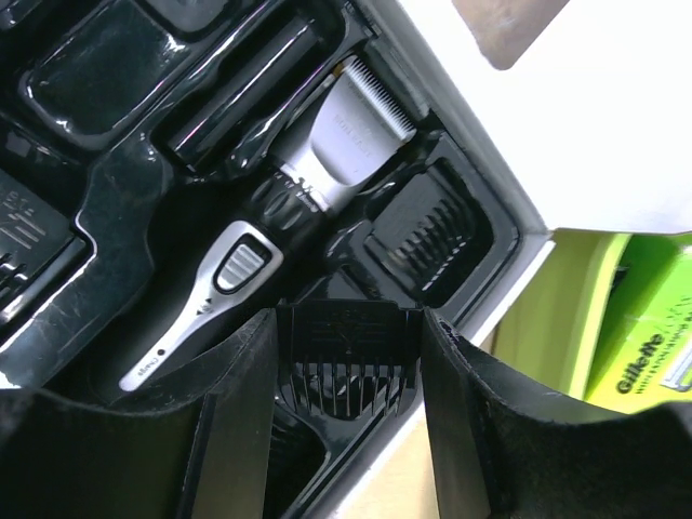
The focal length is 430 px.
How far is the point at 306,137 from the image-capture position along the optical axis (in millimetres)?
160

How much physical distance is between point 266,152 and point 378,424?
123 mm

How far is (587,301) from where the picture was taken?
0.630 feet

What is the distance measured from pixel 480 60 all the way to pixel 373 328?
11.4cm

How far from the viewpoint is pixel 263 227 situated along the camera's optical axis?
0.156 metres

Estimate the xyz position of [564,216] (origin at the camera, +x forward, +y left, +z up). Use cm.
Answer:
(19.8, -9.9, 2.3)

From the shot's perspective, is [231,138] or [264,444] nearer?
[264,444]

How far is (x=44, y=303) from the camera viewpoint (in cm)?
13.2

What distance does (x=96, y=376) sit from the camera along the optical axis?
0.148 m

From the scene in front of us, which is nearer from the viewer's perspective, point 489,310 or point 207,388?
point 207,388

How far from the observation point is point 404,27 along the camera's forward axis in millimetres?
157

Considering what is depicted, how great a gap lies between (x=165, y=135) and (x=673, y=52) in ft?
0.782

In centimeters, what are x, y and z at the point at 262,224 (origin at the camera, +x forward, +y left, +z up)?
(15.6, 3.4, 1.5)

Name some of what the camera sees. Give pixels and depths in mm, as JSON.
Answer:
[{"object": "small black guide comb", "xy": [346, 372], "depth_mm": 138}]

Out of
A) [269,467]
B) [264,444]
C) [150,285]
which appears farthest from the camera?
[269,467]

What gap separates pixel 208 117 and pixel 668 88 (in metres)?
0.220

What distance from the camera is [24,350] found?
132 mm

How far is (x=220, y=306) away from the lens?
0.508 feet
